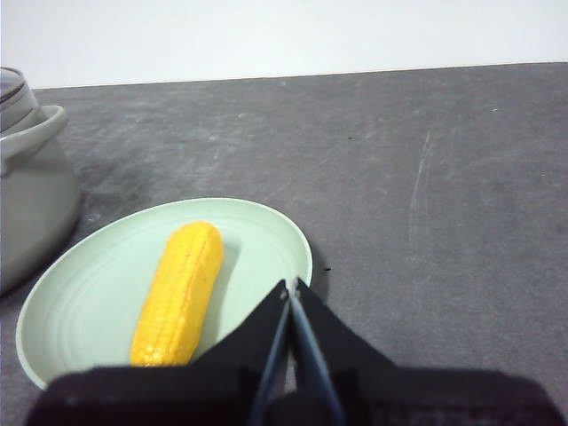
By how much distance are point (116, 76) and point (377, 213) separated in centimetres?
69.7

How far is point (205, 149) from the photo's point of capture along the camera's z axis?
1.730 feet

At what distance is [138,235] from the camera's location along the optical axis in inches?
13.84

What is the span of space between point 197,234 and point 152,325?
0.082 m

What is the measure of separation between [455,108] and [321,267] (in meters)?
0.364

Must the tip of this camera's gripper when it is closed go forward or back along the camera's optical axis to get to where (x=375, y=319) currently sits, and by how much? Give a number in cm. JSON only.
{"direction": "forward", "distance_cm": 13.6}

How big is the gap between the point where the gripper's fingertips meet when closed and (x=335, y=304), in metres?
0.157

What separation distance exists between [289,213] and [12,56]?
0.809 m

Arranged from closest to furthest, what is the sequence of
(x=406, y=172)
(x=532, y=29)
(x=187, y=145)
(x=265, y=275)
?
(x=265, y=275), (x=406, y=172), (x=187, y=145), (x=532, y=29)

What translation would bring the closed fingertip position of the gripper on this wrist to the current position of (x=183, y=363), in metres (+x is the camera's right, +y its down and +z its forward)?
(-0.062, 0.061, 0.096)

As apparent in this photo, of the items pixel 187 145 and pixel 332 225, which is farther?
pixel 187 145

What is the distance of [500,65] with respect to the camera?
70.1 centimetres

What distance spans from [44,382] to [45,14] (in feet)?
2.637

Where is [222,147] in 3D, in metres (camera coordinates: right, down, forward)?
(-0.090, -0.084, 0.525)

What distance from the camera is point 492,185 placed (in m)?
0.386

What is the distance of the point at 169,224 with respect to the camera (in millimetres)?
360

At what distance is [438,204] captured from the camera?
36.9 cm

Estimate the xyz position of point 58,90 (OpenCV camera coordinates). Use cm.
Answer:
(-49.5, -25.9, 85.5)

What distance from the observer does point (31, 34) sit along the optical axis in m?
0.802

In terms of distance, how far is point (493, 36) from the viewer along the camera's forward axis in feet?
2.226

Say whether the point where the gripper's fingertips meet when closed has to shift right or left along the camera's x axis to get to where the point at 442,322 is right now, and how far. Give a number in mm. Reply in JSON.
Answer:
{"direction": "right", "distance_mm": 99}

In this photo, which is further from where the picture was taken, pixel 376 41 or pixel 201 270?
pixel 376 41

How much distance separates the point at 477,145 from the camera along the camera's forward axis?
45.8 cm

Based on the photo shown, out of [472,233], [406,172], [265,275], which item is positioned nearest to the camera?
[265,275]

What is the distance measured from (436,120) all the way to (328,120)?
143 mm

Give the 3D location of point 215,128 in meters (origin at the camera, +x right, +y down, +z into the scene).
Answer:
(-0.111, -0.122, 0.585)

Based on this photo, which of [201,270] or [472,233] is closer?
[201,270]
